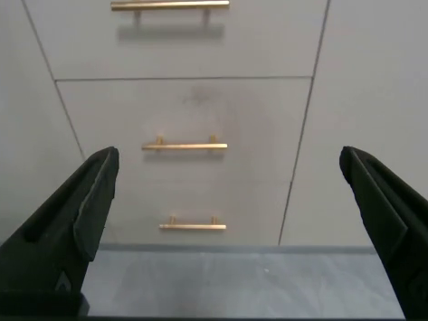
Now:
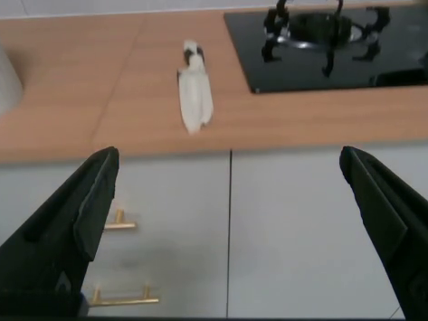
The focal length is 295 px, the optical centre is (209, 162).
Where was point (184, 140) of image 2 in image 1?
out of view
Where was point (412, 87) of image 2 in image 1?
out of view
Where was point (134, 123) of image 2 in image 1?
out of view
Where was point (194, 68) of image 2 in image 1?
out of view
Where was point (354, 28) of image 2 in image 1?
out of view
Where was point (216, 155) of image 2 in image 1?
out of view
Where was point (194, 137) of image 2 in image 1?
out of view
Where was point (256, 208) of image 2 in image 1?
[345, 36]
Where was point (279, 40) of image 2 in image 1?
out of view
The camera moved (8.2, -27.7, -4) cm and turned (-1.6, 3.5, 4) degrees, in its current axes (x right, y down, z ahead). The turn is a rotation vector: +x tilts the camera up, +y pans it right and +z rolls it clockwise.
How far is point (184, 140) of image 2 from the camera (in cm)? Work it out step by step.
Match in image 1: out of view, so can't triangulate
Depth by eye ≈ 32.6 cm
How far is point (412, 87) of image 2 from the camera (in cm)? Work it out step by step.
Match in image 1: out of view, so can't triangulate
Depth by eye ≈ 39.3 cm
